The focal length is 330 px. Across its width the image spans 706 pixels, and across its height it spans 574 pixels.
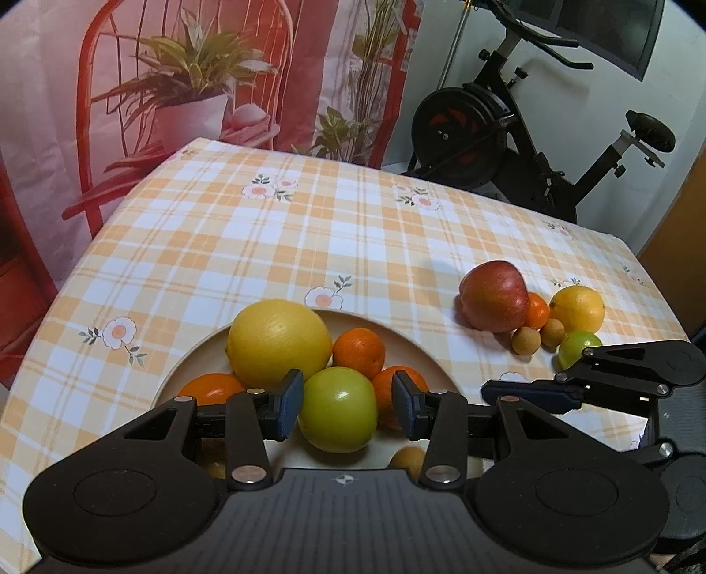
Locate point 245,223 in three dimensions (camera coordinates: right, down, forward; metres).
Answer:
(-0.101, -0.076, 0.316)

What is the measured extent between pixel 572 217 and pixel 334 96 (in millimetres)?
990

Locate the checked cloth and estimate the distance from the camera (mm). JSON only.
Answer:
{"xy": [265, 247], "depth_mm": 297}

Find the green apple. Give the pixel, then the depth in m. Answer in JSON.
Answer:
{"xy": [338, 411], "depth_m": 0.145}

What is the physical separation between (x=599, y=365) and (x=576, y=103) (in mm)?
1471

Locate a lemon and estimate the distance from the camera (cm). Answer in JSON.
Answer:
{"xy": [577, 309], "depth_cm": 26.0}

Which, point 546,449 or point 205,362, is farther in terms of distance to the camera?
point 205,362

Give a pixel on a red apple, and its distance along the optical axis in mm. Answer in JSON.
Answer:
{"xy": [494, 296], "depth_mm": 240}

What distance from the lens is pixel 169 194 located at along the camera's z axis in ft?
1.090

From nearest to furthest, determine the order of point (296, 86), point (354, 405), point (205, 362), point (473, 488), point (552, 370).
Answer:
point (473, 488) → point (354, 405) → point (205, 362) → point (552, 370) → point (296, 86)

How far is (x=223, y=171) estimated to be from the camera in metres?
0.383

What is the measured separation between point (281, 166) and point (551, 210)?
3.642 feet

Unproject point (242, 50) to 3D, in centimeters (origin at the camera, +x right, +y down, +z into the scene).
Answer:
(-17.4, -42.1, 42.2)

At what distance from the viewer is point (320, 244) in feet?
1.028

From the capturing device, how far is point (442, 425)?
82 mm

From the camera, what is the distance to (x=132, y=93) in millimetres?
325

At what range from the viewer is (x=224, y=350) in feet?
0.637

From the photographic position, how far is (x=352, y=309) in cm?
26.7

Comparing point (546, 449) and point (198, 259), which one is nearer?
point (546, 449)

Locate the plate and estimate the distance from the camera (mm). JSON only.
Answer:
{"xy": [424, 353], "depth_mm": 215}

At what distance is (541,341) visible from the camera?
0.279m

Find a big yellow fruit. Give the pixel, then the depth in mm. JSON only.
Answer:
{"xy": [278, 342], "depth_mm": 171}

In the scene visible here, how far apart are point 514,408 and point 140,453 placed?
10.2cm
